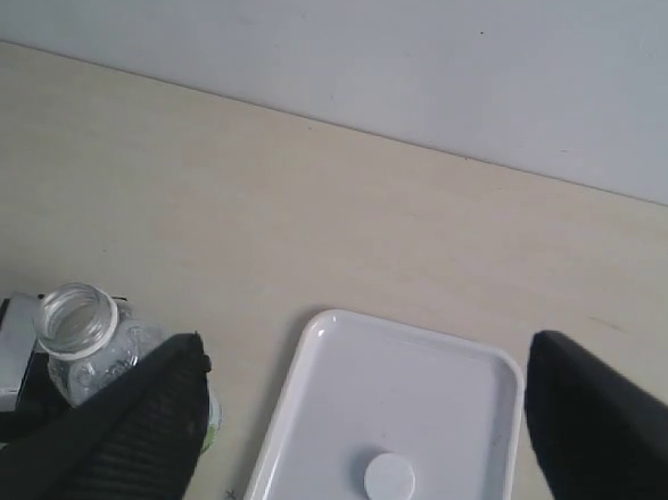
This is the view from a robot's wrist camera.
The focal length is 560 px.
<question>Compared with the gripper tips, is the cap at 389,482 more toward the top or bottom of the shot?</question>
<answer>bottom</answer>
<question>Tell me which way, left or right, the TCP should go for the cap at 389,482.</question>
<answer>right</answer>
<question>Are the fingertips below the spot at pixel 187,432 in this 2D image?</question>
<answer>no</answer>
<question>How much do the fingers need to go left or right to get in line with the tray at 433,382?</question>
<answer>right by 6.3 centimeters</answer>
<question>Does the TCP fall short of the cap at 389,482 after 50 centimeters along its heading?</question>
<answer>no</answer>
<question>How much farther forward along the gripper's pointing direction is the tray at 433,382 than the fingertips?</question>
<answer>~30.5 centimeters</answer>
